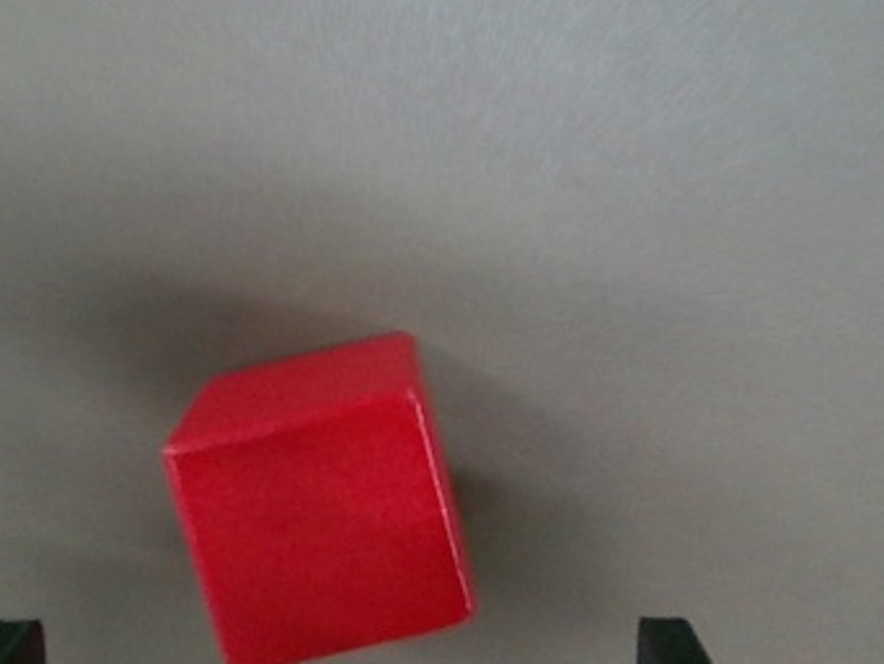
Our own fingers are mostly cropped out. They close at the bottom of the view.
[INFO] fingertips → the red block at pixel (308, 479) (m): 0.030
